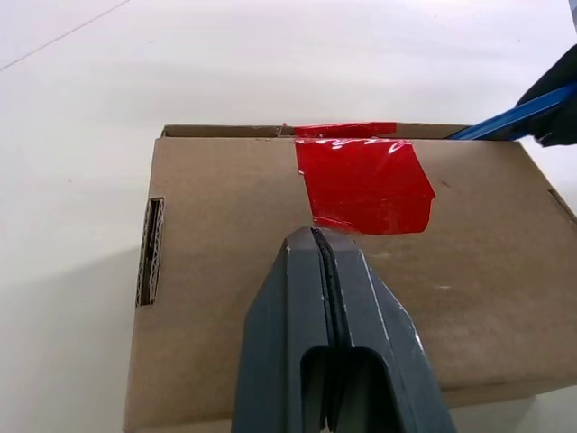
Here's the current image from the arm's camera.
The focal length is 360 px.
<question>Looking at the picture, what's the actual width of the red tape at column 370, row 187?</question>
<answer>About 0.043 m.</answer>
